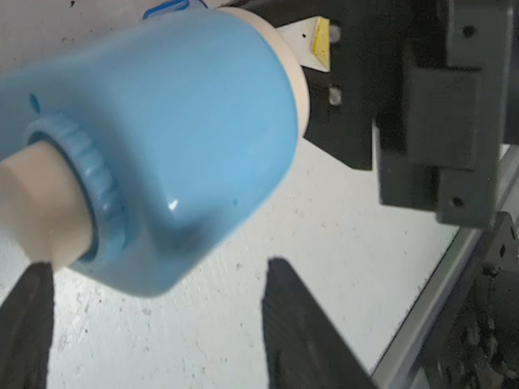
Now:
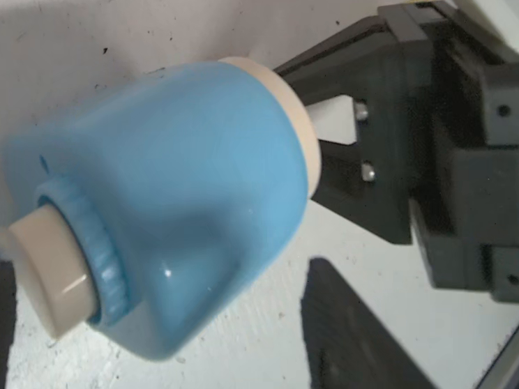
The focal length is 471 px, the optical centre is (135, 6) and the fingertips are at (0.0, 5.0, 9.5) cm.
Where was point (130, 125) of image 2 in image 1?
[132, 63]
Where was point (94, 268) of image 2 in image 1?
[93, 201]
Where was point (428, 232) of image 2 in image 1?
[382, 152]
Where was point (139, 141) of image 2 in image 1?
[141, 79]
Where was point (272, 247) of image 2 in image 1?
[266, 186]
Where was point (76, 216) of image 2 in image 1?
[75, 150]
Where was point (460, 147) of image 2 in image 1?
[420, 67]
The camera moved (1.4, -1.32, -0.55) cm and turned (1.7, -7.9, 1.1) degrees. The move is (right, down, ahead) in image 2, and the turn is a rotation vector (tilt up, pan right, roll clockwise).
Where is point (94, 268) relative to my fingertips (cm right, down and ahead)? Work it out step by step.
In image 1: (93, 201)
Lens distortion: small
Corrected for the turn = (93, 201) rotated by (-1.7, 7.9, -1.1) degrees = (162, 217)
Disparity in x = 162 - 94 = 68 px
Pixels from centre = 162 - 135 = 27 px
Depth = (focal length * move right - pixels from centre * move ahead) / disparity = (471 * 1.4 - 27 * (-0.55)) / 68 = (659.4 - (-14.85)) / 68 = 674.25 / 68 = 9.9 cm
Right of the camera: about -0.9 cm
Down from the camera: about 5.2 cm
From the fingertips = (right, down, depth) - fingertips = (-0.9, 5.2, 9.9) - (0.0, 5.0, 9.5) = (-0.9, 0.2, 0.4) cm
Would closing now pinch that exact spot? yes
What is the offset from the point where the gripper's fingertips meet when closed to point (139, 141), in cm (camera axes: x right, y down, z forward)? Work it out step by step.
In image 1: (141, 79)
Lens distortion: small
Corrected for the turn = (141, 79) rotated by (-1.7, 7.9, -1.1) degrees = (208, 94)
Disparity in x = 208 - 139 = 69 px
Pixels from centre = 208 - 135 = 73 px
Depth = (focal length * move right - pixels from centre * move ahead) / disparity = (471 * 1.4 - 73 * (-0.55)) / 69 = (659.4 - (-40.15)) / 69 = 699.55 / 69 = 10.1 cm
Right of the camera: about 0.1 cm
Down from the camera: about 2.7 cm
From the fingertips = (right, down, depth) - fingertips = (0.1, 2.7, 10.1) - (0.0, 5.0, 9.5) = (0.1, -2.3, 0.6) cm
Would closing now pinch that exact spot? no
